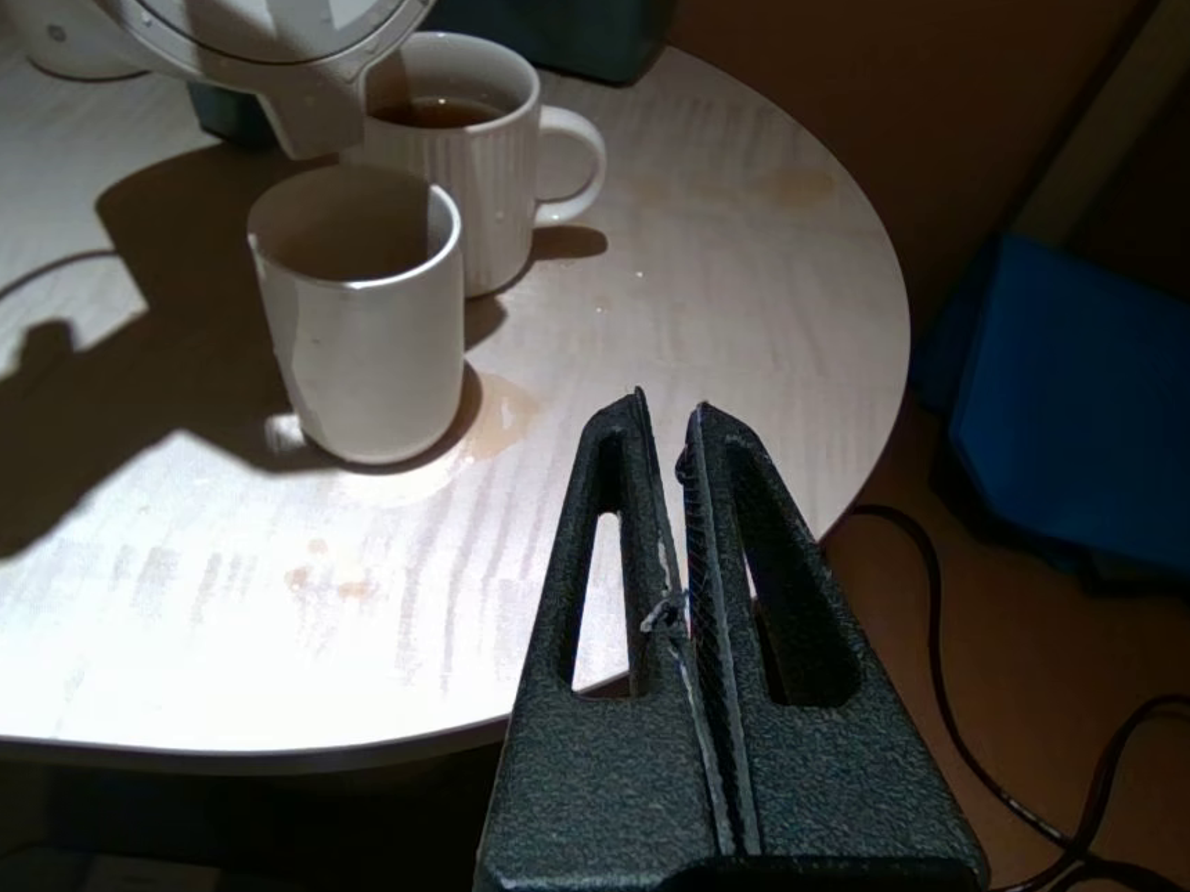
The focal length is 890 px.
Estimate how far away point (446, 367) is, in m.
0.351
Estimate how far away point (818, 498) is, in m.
0.380
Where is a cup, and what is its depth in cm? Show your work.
Pixel: (356, 226)
Edge pixels: (352, 164), (362, 462)
Size in the image = √((362 − 352)² + (462 − 164)²) = 298 px
Actual size ≈ 11.5 cm
Distance from the camera = focal length × actual size ÷ size in the image = 890 × 11.5 ÷ 298 = 34.3 cm
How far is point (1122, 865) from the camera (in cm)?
59.8
